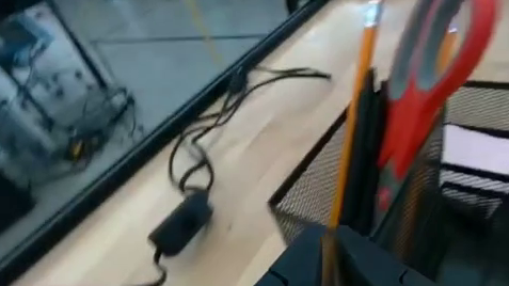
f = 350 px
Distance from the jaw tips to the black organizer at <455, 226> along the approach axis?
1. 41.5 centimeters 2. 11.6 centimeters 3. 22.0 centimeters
2. 11.6 centimeters

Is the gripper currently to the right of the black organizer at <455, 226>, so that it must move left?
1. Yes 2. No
2. No

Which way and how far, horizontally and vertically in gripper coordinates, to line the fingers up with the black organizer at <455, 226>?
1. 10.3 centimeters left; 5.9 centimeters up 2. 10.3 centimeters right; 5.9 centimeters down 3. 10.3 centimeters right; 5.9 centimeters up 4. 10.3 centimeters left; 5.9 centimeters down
2. 10.3 centimeters right; 5.9 centimeters down

